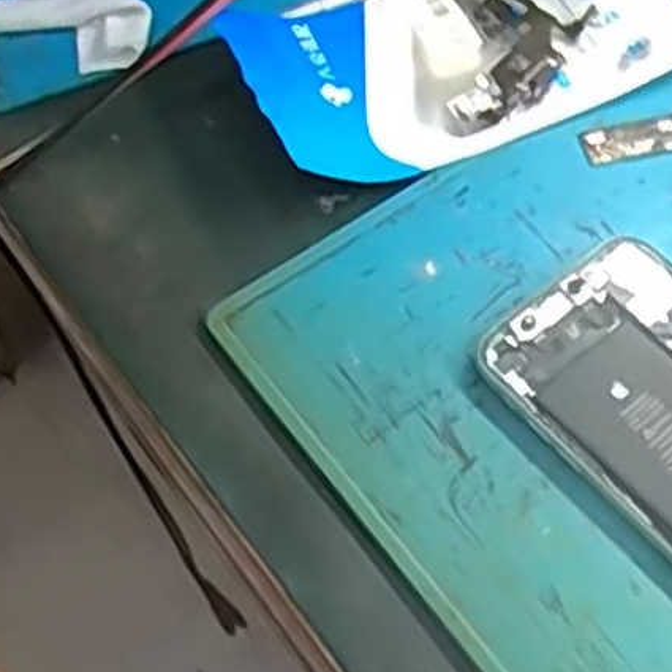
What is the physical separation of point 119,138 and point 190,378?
0.353 ft

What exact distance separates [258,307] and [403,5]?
141 millimetres

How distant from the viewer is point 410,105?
38.8cm

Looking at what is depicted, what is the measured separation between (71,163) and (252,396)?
0.387ft

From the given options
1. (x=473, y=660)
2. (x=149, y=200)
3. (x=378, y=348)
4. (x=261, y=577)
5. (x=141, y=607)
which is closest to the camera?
(x=473, y=660)

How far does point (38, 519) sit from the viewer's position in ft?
4.006

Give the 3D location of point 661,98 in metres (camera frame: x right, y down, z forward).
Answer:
(0.119, -0.087, 0.381)

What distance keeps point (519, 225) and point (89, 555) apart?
3.172 feet

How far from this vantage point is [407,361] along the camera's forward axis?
0.336 meters

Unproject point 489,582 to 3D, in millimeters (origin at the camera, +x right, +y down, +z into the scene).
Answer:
(43, 70, 301)

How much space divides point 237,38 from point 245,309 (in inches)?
4.02

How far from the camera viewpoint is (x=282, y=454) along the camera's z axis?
32.4cm

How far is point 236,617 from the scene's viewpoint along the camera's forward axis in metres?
0.859

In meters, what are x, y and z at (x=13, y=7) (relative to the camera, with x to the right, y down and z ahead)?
(-0.125, -0.128, 0.422)

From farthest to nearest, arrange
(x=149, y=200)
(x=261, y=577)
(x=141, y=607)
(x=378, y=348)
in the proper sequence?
(x=141, y=607)
(x=261, y=577)
(x=149, y=200)
(x=378, y=348)

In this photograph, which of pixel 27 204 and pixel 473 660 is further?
pixel 27 204

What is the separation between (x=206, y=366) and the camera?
34.3 cm

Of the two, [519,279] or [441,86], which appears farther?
[441,86]

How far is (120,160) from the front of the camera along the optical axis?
38.8cm

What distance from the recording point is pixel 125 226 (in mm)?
368

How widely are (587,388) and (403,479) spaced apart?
6.3 cm

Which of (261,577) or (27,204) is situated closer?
(27,204)

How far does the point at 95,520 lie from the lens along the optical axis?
3.972 ft
